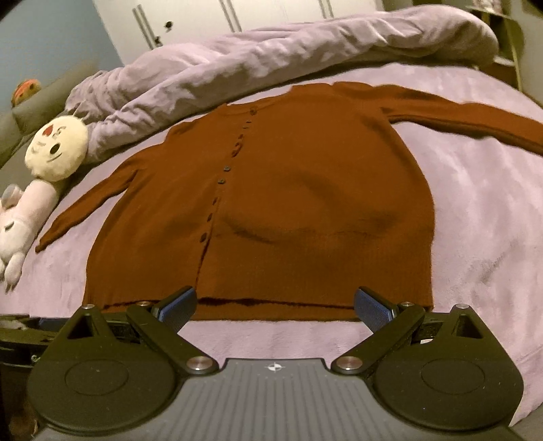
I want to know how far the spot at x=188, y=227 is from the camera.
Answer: Roughly 28.3 centimetres
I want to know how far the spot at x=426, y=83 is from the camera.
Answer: Roughly 38.9 centimetres
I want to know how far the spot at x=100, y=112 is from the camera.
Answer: Roughly 76.1 centimetres
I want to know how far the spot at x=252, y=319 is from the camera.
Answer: Roughly 20.5 centimetres
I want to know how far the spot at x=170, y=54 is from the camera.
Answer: Roughly 74.3 centimetres
